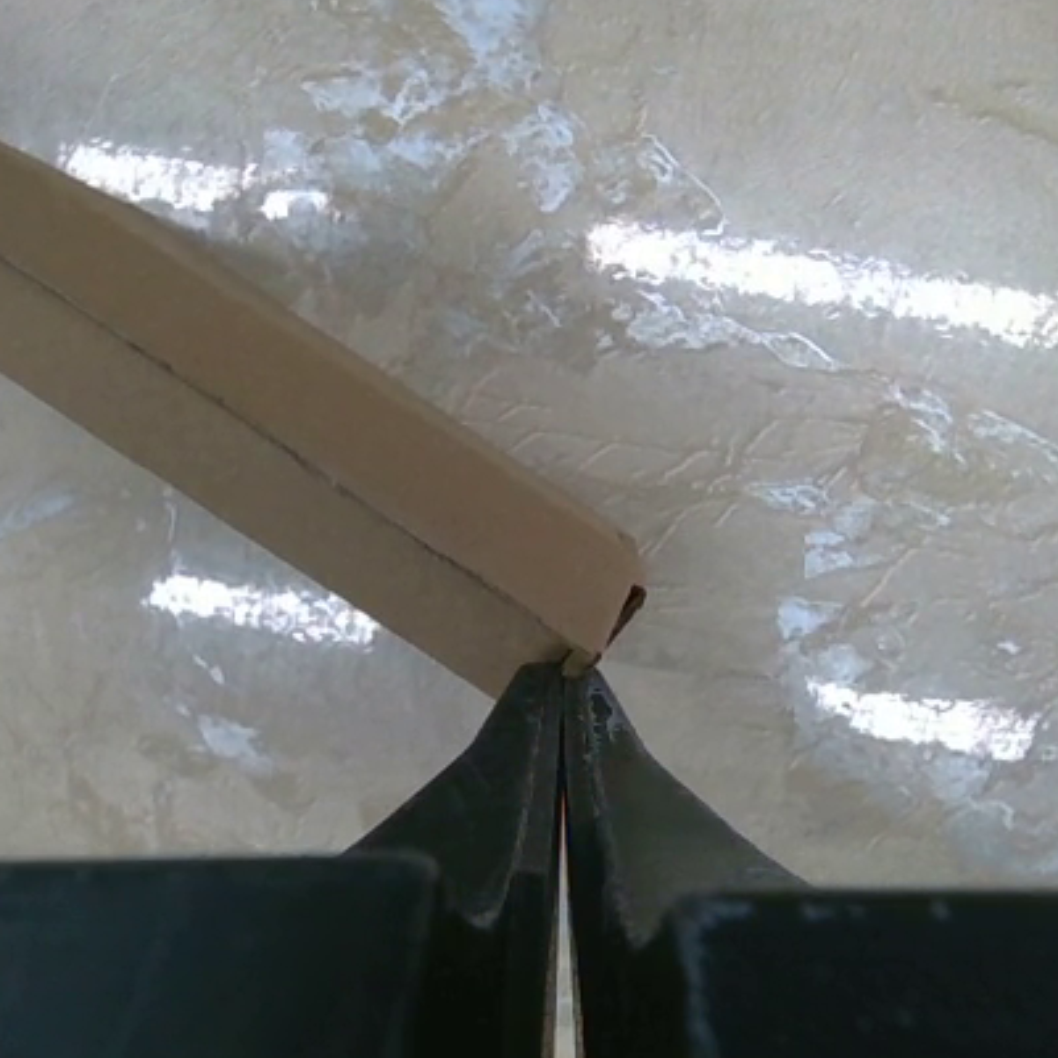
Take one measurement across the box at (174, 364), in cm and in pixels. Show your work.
Actual size ≈ 3.1 cm
Edges: (119, 449), (234, 275)
Apparent size = √((234 - 119)² + (449 - 275)²) = 209 px
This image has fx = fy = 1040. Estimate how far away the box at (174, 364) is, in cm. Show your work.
Depth = focal length · actual size / apparent size = 1040 · 3.1 / 209 = 15.4 cm
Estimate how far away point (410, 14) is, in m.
0.217
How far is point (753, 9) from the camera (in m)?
0.212
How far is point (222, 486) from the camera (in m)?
0.153
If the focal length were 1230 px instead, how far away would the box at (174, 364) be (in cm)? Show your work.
Depth = focal length · actual size / apparent size = 1230 · 3.1 / 209 = 18.2 cm
